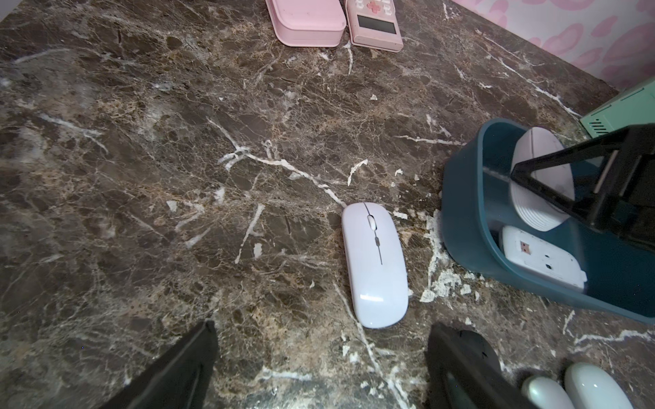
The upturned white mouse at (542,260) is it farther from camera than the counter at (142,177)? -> Yes
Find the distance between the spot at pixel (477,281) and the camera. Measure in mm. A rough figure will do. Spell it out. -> Two hundred sixty-one millimetres
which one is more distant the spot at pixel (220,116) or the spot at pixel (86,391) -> The spot at pixel (220,116)
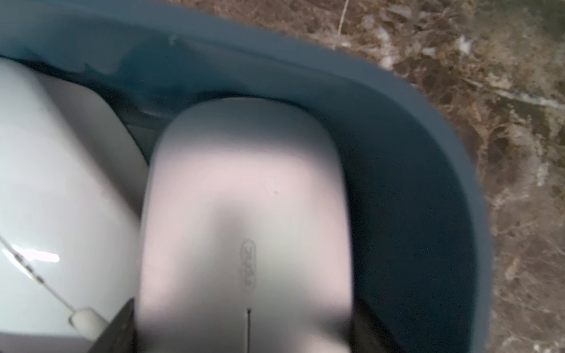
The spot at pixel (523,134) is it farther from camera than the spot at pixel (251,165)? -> Yes
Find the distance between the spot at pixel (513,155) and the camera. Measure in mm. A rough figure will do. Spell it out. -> One hundred seventy-eight millimetres
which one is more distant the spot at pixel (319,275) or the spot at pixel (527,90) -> The spot at pixel (527,90)
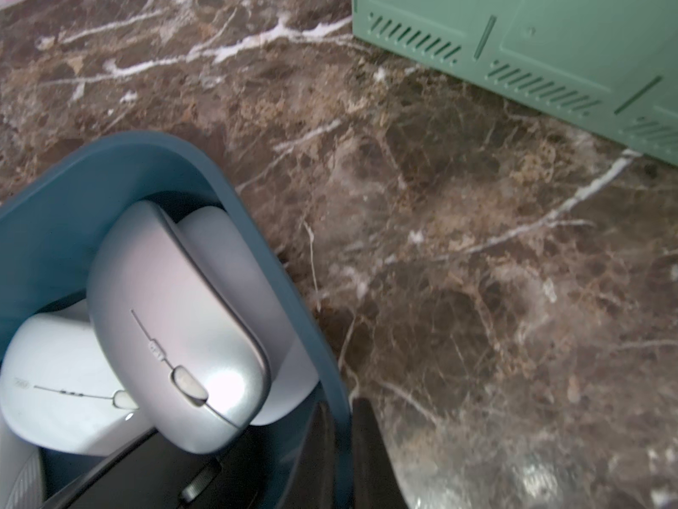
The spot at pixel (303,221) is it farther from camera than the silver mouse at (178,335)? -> Yes
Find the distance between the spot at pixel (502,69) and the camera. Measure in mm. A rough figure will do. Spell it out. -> One hundred sixty-eight millimetres
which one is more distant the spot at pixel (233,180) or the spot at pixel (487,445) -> The spot at pixel (233,180)
